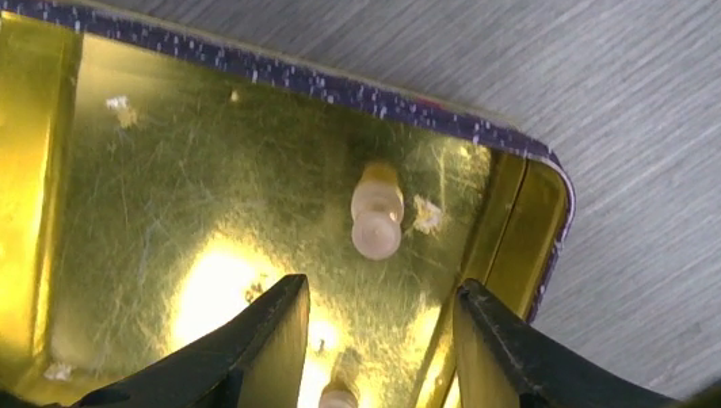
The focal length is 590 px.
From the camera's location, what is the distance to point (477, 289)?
129mm

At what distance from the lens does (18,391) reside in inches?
8.60

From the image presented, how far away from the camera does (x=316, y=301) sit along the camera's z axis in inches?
8.06

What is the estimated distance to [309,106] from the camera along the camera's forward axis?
0.605 feet

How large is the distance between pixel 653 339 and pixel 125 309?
0.19 metres

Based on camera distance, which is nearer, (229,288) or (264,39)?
(264,39)

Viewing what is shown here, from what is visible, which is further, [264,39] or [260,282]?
[260,282]

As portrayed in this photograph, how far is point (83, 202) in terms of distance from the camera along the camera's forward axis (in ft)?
0.66

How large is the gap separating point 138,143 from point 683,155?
0.17 m

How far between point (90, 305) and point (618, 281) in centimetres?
18.6

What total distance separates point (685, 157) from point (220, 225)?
0.505 feet

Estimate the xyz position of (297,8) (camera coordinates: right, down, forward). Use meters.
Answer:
(-0.019, -0.059, 0.179)

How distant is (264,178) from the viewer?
193mm

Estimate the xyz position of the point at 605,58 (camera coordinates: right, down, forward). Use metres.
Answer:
(0.075, -0.044, 0.177)

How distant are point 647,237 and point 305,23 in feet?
0.43

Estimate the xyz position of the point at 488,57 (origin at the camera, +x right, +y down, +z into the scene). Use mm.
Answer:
(39, -45, 179)

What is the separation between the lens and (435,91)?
183mm

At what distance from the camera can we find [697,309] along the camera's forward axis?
0.653ft

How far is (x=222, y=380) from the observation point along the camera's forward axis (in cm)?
8.2

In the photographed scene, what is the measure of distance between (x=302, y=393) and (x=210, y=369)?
13.6cm

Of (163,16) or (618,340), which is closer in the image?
(163,16)
